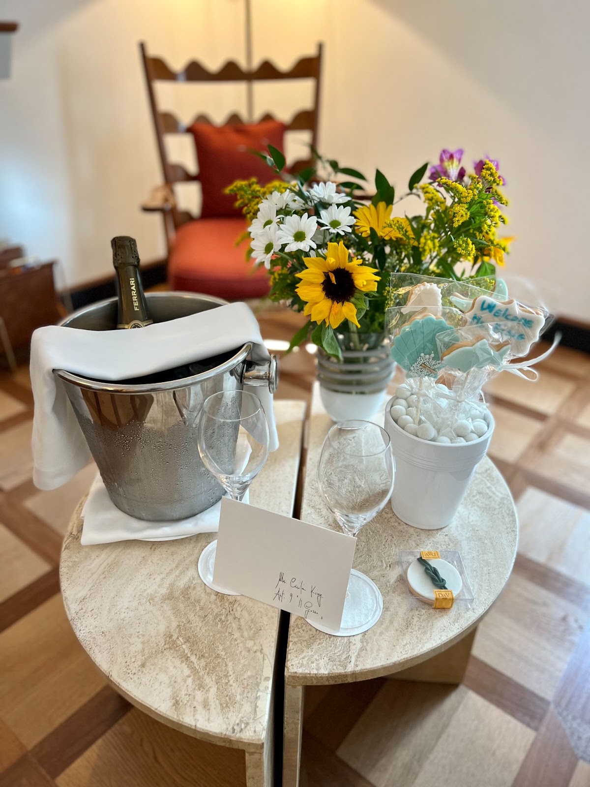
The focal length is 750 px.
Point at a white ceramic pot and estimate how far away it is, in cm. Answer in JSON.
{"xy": [432, 474], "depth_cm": 78.8}
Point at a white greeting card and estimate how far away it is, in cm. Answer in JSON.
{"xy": [284, 562], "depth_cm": 73.6}
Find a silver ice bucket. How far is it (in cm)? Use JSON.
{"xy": [157, 418], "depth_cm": 73.4}
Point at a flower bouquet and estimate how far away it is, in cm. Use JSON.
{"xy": [368, 238], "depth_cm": 88.7}
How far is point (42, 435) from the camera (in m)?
0.786
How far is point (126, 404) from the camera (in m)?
0.719
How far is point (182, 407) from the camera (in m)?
0.737
